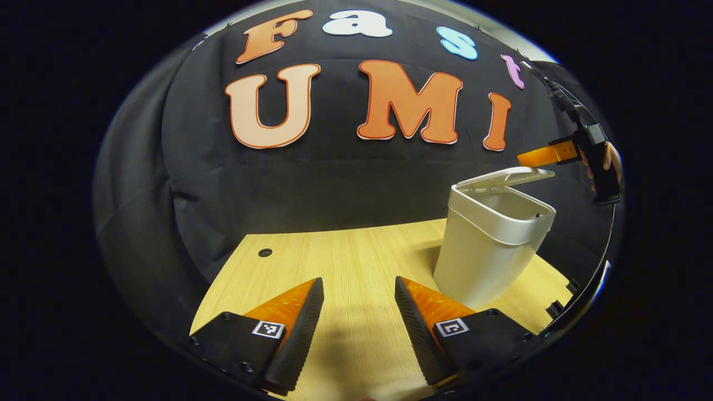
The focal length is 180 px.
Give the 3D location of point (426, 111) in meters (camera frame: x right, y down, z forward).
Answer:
(0.222, -0.331, 0.457)

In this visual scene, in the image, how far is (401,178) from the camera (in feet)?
1.877

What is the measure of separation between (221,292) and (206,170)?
1.402 feet

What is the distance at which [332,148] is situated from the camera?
1.588ft

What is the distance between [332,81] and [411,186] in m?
0.463

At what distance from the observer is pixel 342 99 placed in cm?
41.1

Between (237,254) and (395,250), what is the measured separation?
567mm

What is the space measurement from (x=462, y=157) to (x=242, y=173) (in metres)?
0.760

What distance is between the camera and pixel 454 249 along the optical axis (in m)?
0.343

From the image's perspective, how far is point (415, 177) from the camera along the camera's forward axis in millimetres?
578

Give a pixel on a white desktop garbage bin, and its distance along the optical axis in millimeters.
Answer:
[493,245], 219 millimeters

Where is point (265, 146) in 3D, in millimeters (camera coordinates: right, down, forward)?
(-256, -187, 438)

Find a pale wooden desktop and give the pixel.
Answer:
[345,262]

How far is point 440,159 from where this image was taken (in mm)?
552

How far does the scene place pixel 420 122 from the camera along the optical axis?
0.476 metres

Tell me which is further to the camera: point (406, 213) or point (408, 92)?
point (406, 213)

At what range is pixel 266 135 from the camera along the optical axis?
42.1 centimetres

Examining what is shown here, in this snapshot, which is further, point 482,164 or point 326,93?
point 482,164
